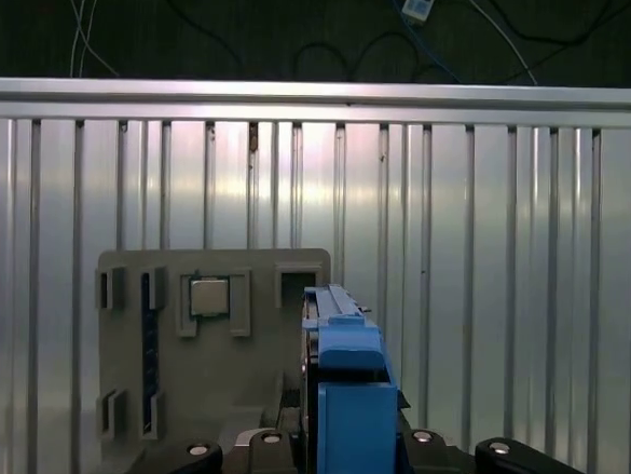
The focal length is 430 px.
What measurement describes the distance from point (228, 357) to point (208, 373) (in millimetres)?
22

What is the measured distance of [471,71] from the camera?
1.25 meters

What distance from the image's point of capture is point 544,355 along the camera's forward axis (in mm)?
395

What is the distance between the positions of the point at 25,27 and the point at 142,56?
35.5 cm

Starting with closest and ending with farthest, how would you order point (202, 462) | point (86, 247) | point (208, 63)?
point (202, 462) → point (86, 247) → point (208, 63)

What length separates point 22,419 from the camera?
383mm

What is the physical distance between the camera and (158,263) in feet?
1.24

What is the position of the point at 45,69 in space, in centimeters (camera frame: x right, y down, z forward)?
(-78.2, -48.5, 122.7)

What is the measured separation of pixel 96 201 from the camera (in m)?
0.39

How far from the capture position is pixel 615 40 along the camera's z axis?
1.26m

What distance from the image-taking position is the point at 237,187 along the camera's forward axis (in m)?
0.39

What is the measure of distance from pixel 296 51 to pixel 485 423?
1.12m

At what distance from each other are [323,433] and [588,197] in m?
0.39

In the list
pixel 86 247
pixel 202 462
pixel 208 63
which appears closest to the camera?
pixel 202 462

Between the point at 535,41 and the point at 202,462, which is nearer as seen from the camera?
the point at 202,462

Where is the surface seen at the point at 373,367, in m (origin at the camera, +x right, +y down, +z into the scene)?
(0.016, 0.036, 0.116)

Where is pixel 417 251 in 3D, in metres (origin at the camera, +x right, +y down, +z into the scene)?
(0.094, 0.013, 0.395)

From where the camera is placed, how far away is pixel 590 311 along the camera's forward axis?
1.302ft

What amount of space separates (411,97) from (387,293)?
0.593 feet

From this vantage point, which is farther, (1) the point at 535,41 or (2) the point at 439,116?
(1) the point at 535,41

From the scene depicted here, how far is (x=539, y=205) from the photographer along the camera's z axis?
398 mm

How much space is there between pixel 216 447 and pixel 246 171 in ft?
1.02

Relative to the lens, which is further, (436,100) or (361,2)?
(361,2)
